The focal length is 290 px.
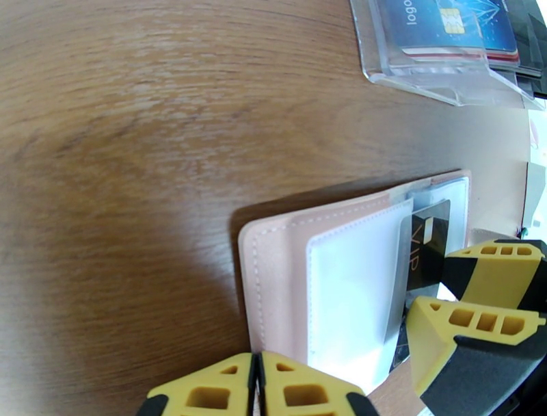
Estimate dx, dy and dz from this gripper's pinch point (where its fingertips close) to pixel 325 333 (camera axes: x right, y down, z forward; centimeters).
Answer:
(2.0, -0.6, 0.6)

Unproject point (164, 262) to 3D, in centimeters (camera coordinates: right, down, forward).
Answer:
(-2.4, 1.2, 6.9)

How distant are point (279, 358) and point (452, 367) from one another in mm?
62

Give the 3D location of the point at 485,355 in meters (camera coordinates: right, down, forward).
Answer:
(0.072, 0.045, 0.061)

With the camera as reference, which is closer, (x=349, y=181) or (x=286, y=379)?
(x=286, y=379)

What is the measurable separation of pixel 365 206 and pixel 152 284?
0.07m

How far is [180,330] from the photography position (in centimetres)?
7.5

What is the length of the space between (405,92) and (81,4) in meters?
0.12

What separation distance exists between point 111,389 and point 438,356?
110 mm

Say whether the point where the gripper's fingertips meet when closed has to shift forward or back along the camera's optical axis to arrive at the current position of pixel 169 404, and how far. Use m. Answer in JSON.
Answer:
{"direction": "back", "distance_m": 0.034}

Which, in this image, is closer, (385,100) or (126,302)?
(126,302)

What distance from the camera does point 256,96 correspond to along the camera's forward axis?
72mm

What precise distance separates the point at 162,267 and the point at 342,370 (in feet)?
0.29

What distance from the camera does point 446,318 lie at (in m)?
0.09

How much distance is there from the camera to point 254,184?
7.7 cm

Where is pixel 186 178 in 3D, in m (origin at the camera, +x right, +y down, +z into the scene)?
(-0.018, -0.009, 0.068)

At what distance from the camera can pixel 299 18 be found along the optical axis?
73mm

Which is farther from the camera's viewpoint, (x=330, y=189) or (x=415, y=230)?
(x=415, y=230)

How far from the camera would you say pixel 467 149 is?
14.3 centimetres

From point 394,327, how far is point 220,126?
0.12m

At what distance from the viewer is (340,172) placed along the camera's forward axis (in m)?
0.09

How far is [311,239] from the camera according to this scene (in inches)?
3.38

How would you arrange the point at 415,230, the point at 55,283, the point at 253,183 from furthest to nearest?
the point at 415,230 > the point at 253,183 > the point at 55,283

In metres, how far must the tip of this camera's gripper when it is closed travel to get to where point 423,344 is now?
0.06

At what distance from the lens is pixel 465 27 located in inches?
2.44

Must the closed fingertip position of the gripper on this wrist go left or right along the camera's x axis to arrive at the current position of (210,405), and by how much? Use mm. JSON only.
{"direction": "left", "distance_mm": 17}

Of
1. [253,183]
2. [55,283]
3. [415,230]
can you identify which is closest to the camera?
[55,283]
